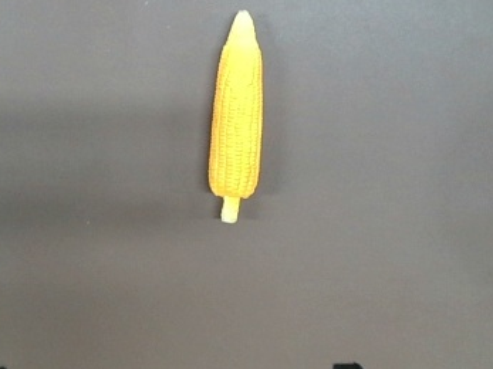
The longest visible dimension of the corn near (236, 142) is 20.9 cm.
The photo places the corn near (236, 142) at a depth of 52.9 cm.
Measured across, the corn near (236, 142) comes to 4.6 cm.
